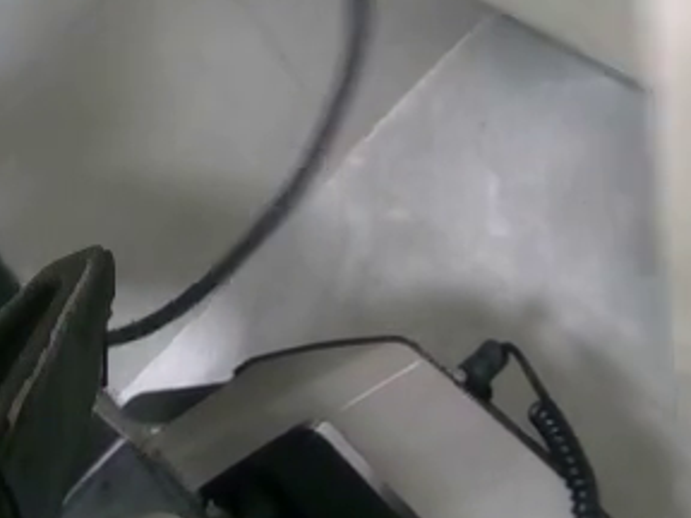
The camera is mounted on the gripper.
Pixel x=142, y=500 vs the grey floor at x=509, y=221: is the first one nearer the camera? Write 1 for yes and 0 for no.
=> 1
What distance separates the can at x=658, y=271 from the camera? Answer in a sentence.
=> I can't find the can in this picture.
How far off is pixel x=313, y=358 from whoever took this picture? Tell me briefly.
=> Depth: 66.1 cm.
